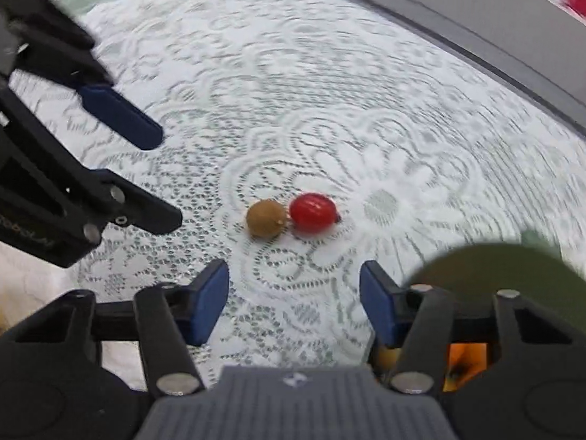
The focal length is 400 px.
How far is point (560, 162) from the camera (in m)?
0.410
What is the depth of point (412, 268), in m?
0.291
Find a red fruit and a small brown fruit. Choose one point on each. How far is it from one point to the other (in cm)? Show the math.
Red fruit: pixel (312, 210), depth ≈ 28.2 cm
Small brown fruit: pixel (268, 215), depth ≈ 27.8 cm
Offset in the image plane ≈ 3.1 cm
Depth offset = 28.2 − 27.8 = 0.4 cm
Total distance = √(offset in the image plane² + depth offset²) = √(3.1² + 0.4²) = 3.1 cm
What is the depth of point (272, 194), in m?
0.315
